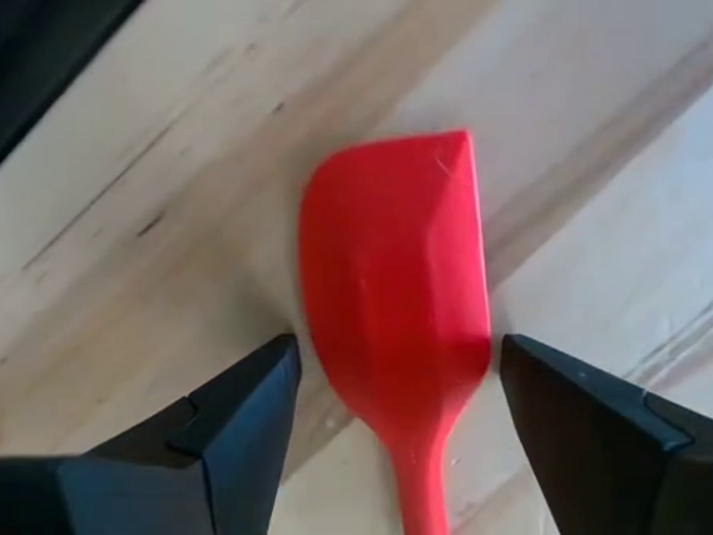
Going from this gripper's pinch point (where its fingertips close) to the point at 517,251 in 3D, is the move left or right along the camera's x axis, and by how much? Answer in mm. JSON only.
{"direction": "right", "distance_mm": 21}

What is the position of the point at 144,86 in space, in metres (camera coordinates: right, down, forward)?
(-0.040, -0.034, 0.091)

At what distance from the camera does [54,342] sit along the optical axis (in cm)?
10.0

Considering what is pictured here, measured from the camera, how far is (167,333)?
0.10 meters

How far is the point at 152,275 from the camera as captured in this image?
0.10 m

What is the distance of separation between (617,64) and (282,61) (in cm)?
6.3

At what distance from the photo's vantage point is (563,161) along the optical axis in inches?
3.66

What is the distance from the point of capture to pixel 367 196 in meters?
0.09

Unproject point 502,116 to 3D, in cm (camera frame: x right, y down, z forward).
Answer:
(2.8, -2.9, 9.2)

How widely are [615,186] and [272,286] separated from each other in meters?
0.07

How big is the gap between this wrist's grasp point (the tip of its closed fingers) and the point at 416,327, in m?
0.02

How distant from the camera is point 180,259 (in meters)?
0.10

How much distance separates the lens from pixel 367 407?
0.323ft

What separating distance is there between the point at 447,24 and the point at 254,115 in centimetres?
4.0

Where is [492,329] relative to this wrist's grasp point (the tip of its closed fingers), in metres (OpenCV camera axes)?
(0.017, -0.006, -0.008)

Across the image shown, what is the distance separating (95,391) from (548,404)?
0.299ft

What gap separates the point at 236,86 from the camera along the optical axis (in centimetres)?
9.1

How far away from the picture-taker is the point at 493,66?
90 mm

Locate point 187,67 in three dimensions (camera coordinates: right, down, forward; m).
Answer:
(-0.032, -0.037, 0.090)

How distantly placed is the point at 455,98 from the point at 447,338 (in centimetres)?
4.6

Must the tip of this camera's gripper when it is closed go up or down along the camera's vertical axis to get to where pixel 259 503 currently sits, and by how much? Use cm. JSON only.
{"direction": "down", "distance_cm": 2.0}

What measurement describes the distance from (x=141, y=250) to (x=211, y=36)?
4.3 centimetres
